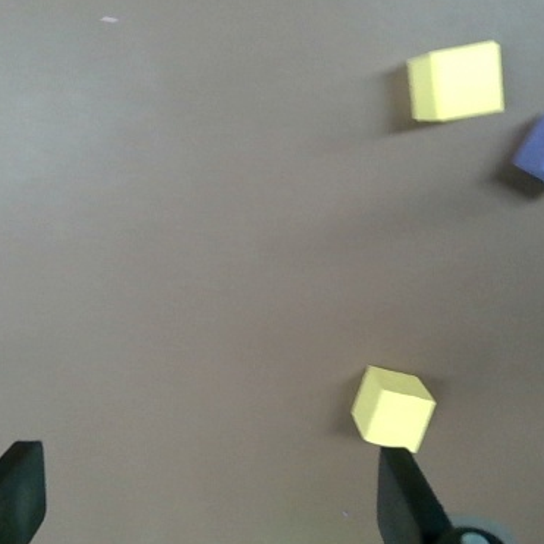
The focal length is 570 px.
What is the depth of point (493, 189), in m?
0.599
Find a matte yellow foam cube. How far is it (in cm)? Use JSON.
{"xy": [395, 406], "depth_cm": 58.9}
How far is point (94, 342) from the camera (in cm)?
62.1
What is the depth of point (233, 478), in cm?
66.9
